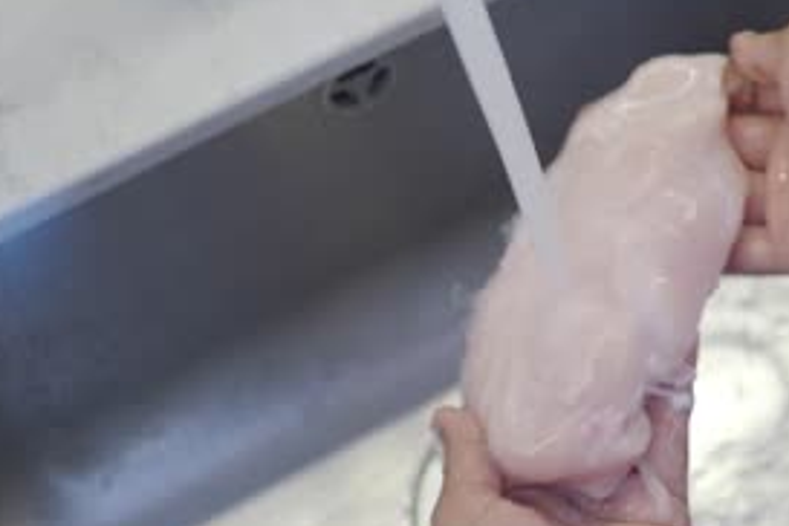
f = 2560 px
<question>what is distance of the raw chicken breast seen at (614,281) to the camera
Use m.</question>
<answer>0.987 metres</answer>
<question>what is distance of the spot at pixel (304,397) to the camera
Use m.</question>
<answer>1.200 metres</answer>
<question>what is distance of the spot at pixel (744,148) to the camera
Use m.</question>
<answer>1.028 metres</answer>
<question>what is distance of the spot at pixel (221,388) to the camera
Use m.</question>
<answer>1.192 metres</answer>
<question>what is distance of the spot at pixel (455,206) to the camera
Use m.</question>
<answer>1.208 metres</answer>
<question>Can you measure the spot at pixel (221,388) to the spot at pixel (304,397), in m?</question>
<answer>0.039 metres</answer>
